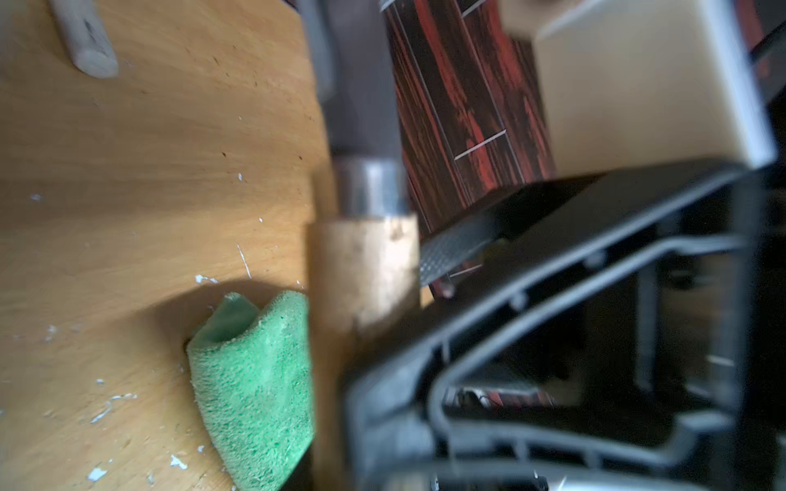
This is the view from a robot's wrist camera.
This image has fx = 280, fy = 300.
<question>Along the approach direction, how far is the green rag @ (247, 350) past the fingertips in meters? Roughly is fine. Return JSON.</question>
<answer>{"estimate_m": 0.07}</answer>
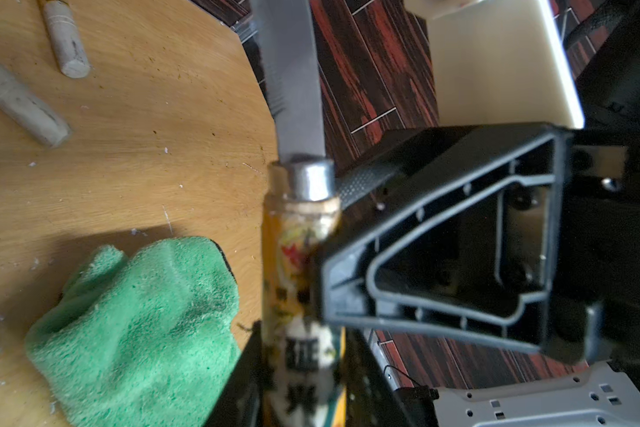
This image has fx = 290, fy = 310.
<question>Along the approach direction, how far is the bare wooden handle @ (71, 58) past the fingertips in meters? Roughly is fine. Return JSON.</question>
<answer>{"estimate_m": 0.23}</answer>
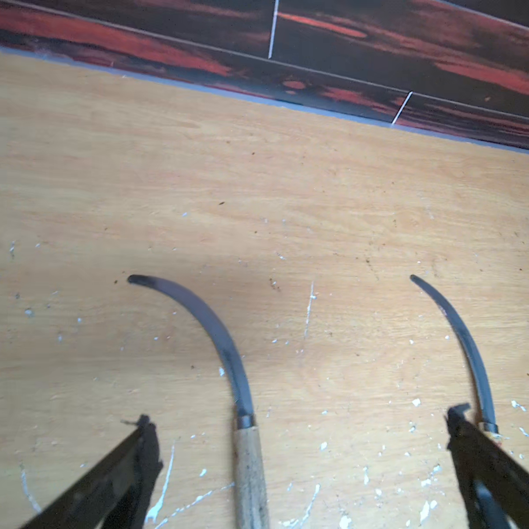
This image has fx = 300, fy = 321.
<question>Along the approach direction, how far is the blade @ (176, 291) past the fingertips in meters? Roughly is fine. Return JSON.</question>
<answer>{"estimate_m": 0.18}</answer>
